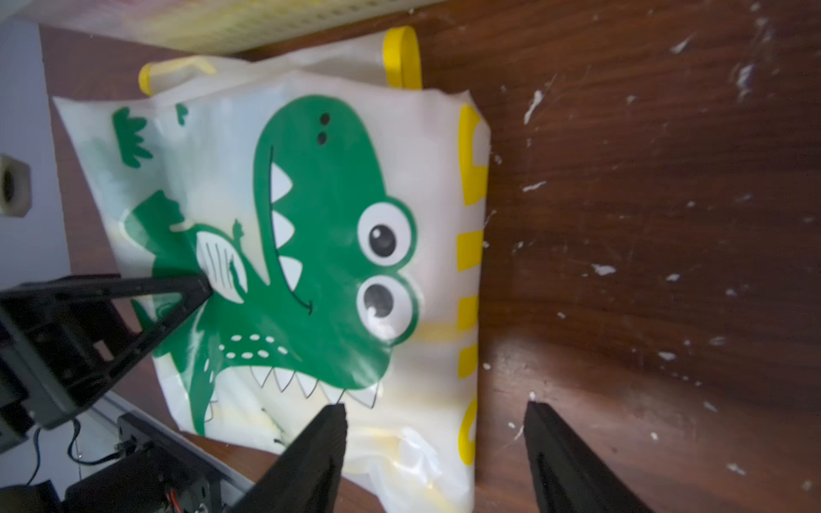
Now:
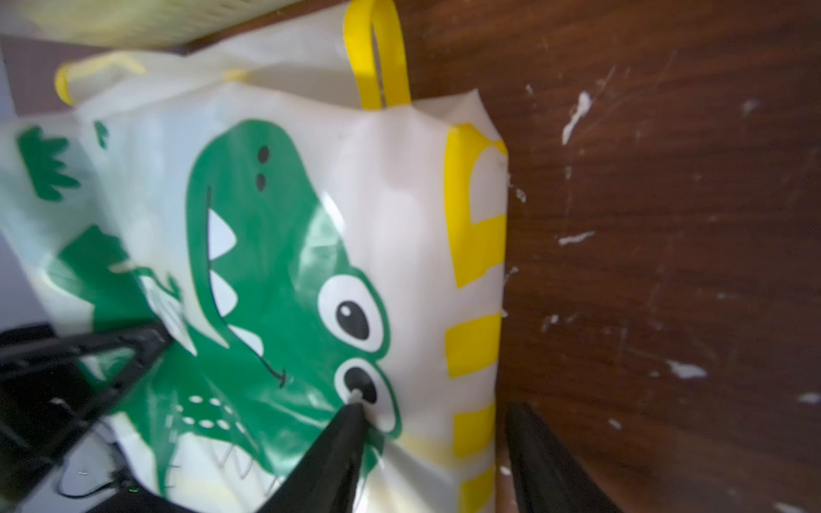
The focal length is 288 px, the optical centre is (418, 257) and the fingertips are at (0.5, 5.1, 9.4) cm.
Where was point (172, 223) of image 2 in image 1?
[238, 178]
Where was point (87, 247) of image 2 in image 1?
[154, 208]
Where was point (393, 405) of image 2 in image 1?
[411, 302]
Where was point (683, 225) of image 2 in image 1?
[597, 173]
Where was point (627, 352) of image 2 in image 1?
[567, 262]
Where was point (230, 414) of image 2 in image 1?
[271, 343]
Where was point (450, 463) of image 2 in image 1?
[453, 337]
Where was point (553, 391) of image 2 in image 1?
[520, 297]
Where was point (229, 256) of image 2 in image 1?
[287, 197]
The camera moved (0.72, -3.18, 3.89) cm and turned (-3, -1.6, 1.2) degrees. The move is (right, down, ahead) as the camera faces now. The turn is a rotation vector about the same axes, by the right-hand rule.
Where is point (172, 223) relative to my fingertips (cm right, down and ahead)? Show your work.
In image 1: (238, 178)
Lens distortion: small
With the camera's turn undone = (238, 178) rotated by (3, 1.6, -1.2) degrees = (245, 167)
Shift in x = 245 - 172 = 73 px
Pixels from centre = 245 - 418 = -173 px
Depth = (focal length · move right - pixels from centre · move ahead) / shift = (288 · 0.72 - (-173) · 3.89) / 73 = (207.36 - (-672.97)) / 73 = 880.33 / 73 = 12.1 cm
Right of the camera = (x - centre x) · depth / focal length = (172 - 418) · 12.1 / 288 = -10.3 cm
Down from the camera = (y - centre y) · depth / focal length = (223 - 257) · 12.1 / 288 = -1.4 cm
Offset = (right, down, depth) - fingertips = (-10.3, -1.4, 12.1) - (0.5, 5.1, 9.4) = (-10.8, -6.5, 2.7) cm
Between the fingers? no
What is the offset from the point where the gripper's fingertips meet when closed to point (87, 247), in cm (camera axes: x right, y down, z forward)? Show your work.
In image 1: (154, 208)
Lens distortion: small
With the camera's turn undone = (154, 208) rotated by (3, 1.6, -1.2) degrees = (165, 199)
Shift in x = 165 - 87 = 78 px
Pixels from centre = 165 - 418 = -253 px
Depth = (focal length · move right - pixels from centre · move ahead) / shift = (288 · 0.72 - (-253) · 3.89) / 78 = (207.36 - (-984.17)) / 78 = 1191.53 / 78 = 15.3 cm
Right of the camera = (x - centre x) · depth / focal length = (87 - 418) · 15.3 / 288 = -17.6 cm
Down from the camera = (y - centre y) · depth / focal length = (247 - 257) · 15.3 / 288 = -0.5 cm
Offset = (right, down, depth) - fingertips = (-17.6, -0.5, 15.3) - (0.5, 5.1, 9.4) = (-18.1, -5.6, 5.9) cm
Between the fingers? no
